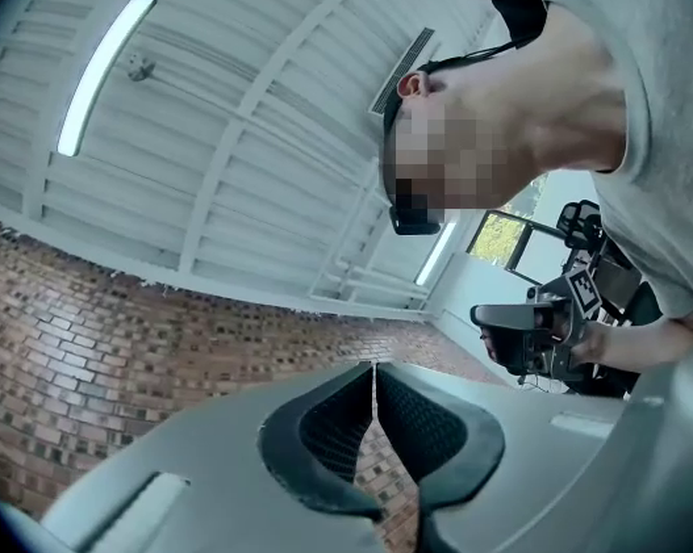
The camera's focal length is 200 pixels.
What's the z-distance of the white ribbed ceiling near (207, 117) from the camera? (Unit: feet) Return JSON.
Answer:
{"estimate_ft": 3.5}
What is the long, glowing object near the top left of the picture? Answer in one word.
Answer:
Light
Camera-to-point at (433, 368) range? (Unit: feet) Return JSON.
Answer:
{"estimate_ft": 6.0}
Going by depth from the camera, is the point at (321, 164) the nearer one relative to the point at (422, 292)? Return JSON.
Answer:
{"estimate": true}
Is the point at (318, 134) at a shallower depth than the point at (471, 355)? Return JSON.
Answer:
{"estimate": true}
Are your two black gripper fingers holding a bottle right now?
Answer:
No, there is no bottle between the fingers.
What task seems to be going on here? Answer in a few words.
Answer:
Handling hand-held gripper devices
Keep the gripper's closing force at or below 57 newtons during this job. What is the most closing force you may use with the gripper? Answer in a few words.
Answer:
57 newtons
